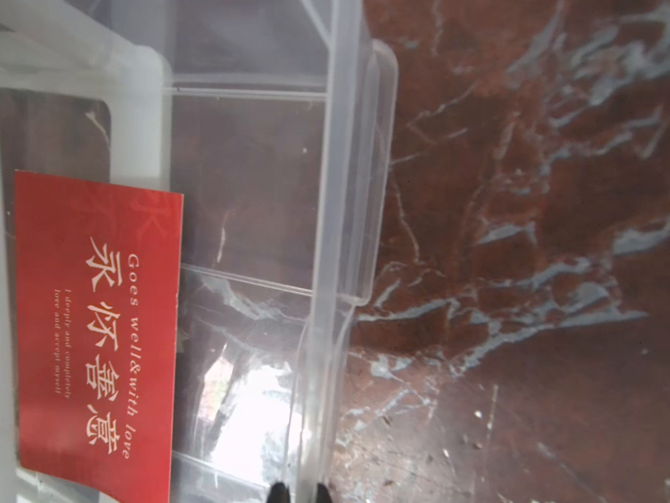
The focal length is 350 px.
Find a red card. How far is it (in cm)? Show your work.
Location: (96, 233)
Endpoints: (85, 485), (99, 183)
Size in the image = sqrt((99 - 85)^2 + (485 - 183)^2) = 302 px
Actual size ≈ 13.4 cm
Depth = focal length * actual size / size in the image = 350 * 13.4 / 302 = 15.5 cm
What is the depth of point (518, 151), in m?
0.11
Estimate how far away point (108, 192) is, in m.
0.14
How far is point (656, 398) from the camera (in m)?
0.11
